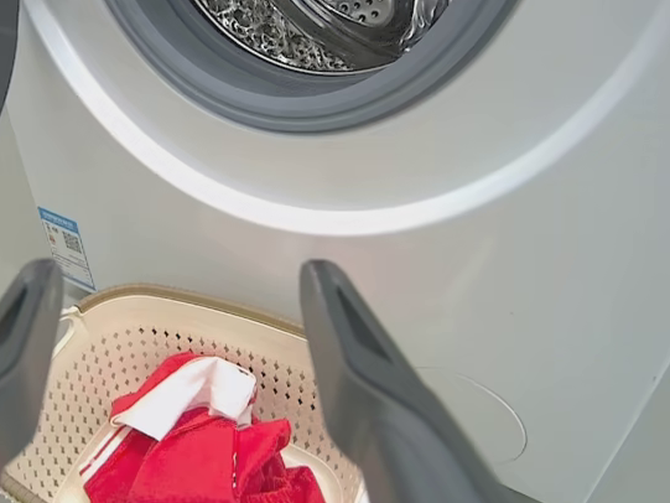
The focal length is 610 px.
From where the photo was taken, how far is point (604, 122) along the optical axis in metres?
0.366

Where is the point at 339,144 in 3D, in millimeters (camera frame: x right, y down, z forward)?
(1, -78, 456)

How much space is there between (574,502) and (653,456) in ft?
0.467

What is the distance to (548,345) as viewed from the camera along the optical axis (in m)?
0.461

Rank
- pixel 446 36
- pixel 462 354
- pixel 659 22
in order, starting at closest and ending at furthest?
1. pixel 659 22
2. pixel 446 36
3. pixel 462 354

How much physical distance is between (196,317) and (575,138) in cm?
31.8

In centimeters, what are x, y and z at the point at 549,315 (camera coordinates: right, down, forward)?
(13.3, 4.1, 44.7)

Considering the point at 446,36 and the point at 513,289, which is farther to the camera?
the point at 513,289

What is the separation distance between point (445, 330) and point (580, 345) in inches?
3.32

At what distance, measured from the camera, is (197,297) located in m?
0.535

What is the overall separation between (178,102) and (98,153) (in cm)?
10.3

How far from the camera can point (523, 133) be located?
402 millimetres

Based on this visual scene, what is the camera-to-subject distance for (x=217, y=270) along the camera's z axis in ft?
1.811

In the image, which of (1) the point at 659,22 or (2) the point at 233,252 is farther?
(2) the point at 233,252

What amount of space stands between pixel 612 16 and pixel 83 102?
0.382 metres

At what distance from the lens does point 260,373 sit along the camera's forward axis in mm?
548

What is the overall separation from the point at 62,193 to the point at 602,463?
1.700 feet

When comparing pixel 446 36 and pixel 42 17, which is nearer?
pixel 446 36

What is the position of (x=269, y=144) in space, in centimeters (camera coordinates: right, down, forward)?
(-5.1, -8.4, 47.8)

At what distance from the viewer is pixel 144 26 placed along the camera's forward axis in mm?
463

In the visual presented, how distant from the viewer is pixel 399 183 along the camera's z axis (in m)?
0.454

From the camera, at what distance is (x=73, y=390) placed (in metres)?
0.511

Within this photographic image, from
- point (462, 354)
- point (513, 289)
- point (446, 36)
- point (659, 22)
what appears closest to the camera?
point (659, 22)
